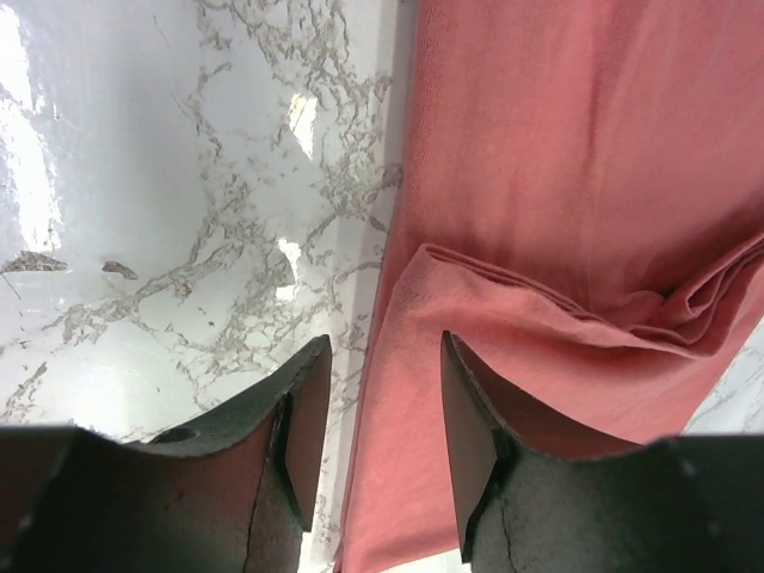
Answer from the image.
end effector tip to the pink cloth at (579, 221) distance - 10.2 cm.
